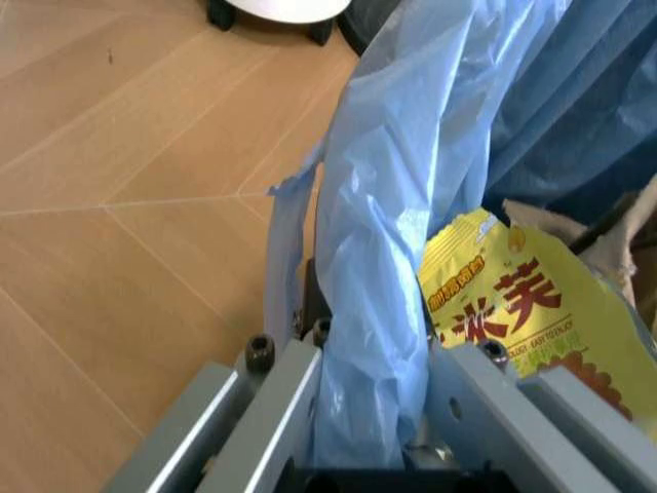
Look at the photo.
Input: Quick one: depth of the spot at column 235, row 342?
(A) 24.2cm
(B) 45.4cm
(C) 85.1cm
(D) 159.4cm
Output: (B)
